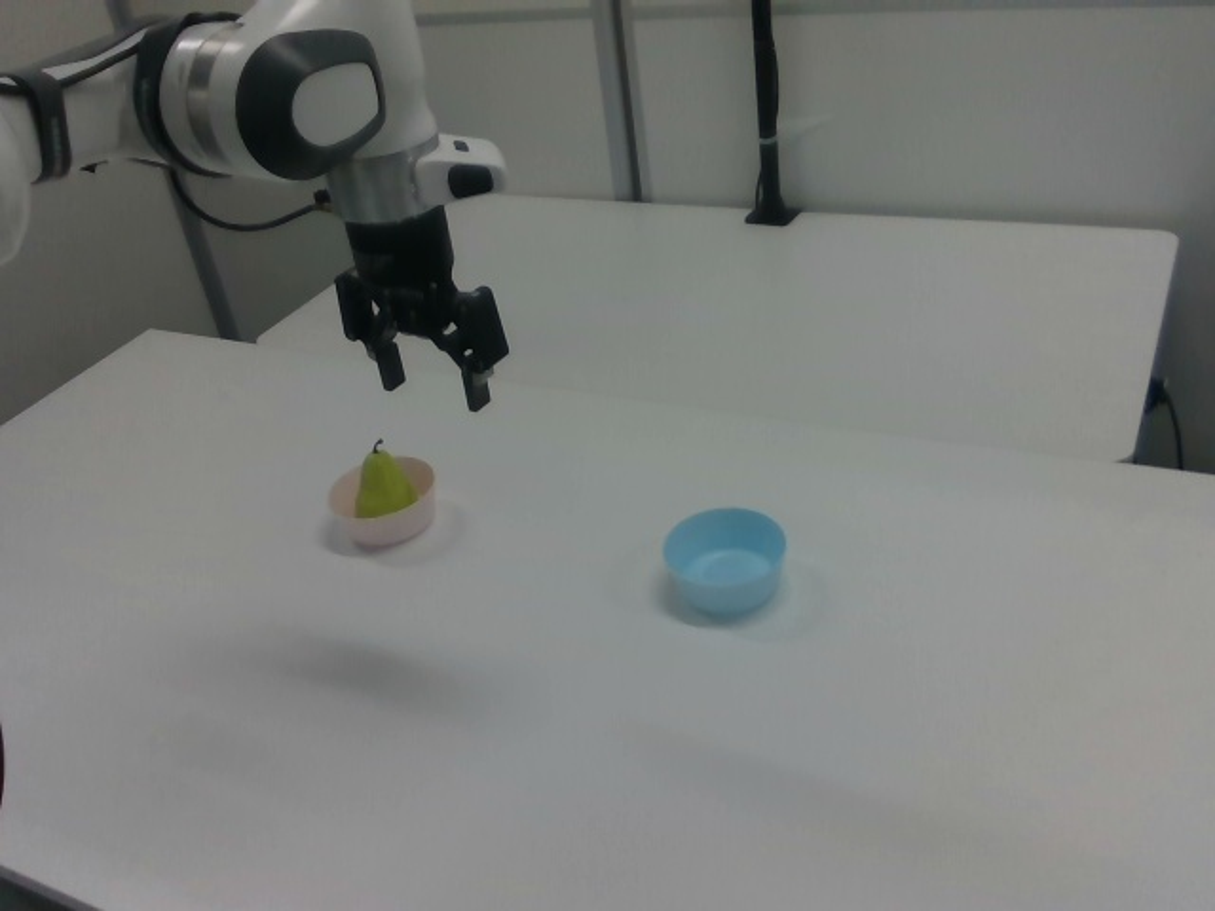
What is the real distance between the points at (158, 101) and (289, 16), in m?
0.101
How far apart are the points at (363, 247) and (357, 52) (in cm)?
15.3
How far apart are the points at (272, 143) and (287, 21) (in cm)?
7.9
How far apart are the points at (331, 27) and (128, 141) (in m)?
0.155
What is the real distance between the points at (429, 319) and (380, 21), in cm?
22.3
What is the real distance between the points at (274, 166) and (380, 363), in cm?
25.6
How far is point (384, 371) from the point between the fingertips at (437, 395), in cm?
5.0
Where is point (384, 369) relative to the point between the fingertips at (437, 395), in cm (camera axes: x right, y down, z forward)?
-4.5, -2.2, 0.4
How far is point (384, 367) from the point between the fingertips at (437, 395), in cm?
5.1
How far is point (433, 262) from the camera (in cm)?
86.5
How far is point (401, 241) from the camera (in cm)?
84.4
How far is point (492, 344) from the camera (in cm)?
89.9
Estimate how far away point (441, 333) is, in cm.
89.1
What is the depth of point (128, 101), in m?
0.747
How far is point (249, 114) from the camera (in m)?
0.701
